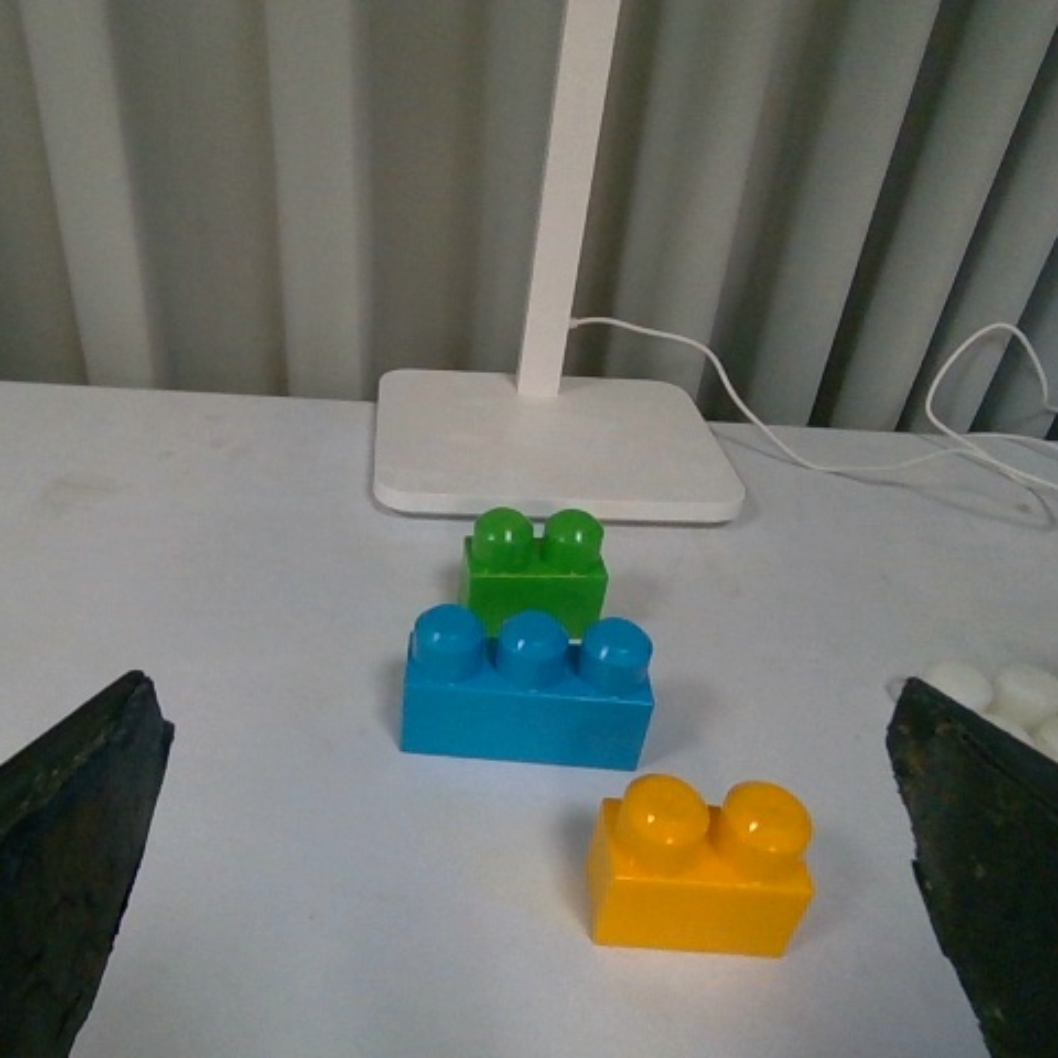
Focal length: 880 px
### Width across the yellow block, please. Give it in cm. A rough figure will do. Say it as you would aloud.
seven centimetres

